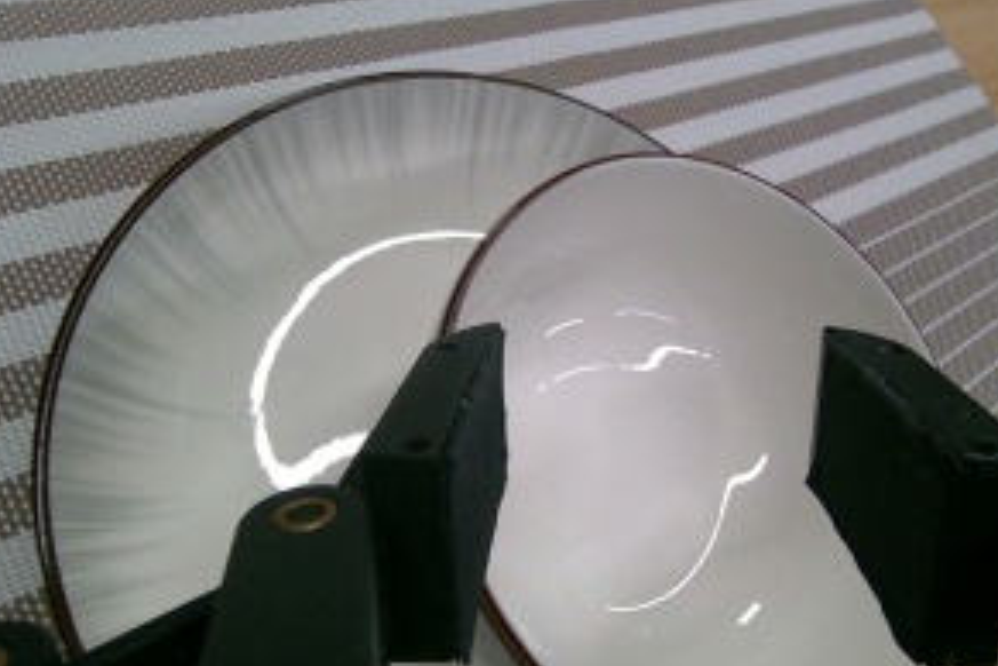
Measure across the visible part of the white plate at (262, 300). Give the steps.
Actual size ≈ 13.7 cm
Edge pixels: (42, 539), (491, 81)
Size in the image = sqrt((491 - 42)^2 + (539 - 81)^2) = 641 px
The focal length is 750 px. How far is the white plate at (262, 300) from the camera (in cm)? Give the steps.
Distance = focal length * actual size / size in the image = 750 * 13.7 / 641 = 16.0 cm
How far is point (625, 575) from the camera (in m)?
0.185
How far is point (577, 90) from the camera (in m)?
0.247
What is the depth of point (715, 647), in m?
0.177
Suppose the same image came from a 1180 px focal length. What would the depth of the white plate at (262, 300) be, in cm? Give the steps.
Distance = focal length * actual size / size in the image = 1180 * 13.7 / 641 = 25.2 cm
